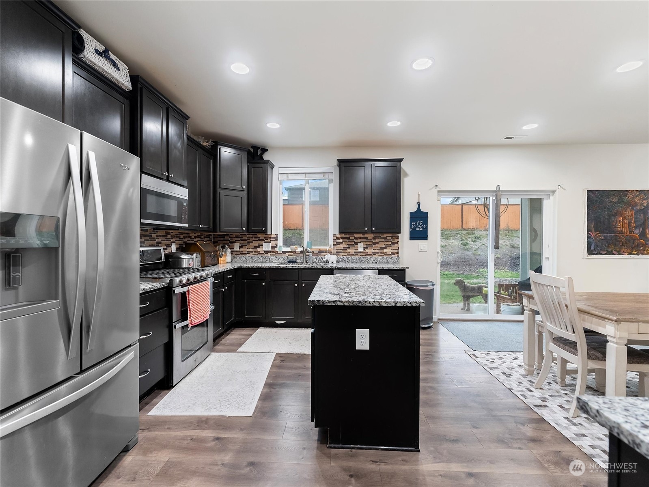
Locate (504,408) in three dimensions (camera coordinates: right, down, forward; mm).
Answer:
(1336, 1229, 2088)

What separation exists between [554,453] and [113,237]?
279 cm

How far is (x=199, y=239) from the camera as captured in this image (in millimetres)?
4219

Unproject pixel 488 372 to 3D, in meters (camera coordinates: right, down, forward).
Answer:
(1.57, 1.23, 2.68)

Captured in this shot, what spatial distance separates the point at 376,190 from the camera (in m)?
4.27

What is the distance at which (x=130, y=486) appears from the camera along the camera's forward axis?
1415 millimetres

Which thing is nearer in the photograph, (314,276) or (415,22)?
(415,22)

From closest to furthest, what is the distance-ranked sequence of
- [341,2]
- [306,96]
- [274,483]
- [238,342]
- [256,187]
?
[274,483] < [341,2] < [306,96] < [238,342] < [256,187]

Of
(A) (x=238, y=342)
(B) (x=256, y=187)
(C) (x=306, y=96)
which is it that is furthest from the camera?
(B) (x=256, y=187)

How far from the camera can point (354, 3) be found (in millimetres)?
1732

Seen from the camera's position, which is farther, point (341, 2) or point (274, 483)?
point (341, 2)

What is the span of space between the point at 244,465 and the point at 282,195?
12.3 feet

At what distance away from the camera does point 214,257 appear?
3.93 metres

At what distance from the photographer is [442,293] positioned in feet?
15.1

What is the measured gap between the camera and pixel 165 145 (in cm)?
270

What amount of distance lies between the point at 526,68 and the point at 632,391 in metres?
2.85

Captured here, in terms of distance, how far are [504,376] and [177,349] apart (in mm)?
2947

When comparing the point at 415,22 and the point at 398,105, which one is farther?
the point at 398,105

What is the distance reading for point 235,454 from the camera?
163 cm

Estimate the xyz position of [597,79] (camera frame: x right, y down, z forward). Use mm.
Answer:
(2488, -1492, 2559)

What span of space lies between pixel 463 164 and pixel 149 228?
178 inches

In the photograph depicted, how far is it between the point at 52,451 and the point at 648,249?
22.4ft

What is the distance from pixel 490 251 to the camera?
15.0 ft
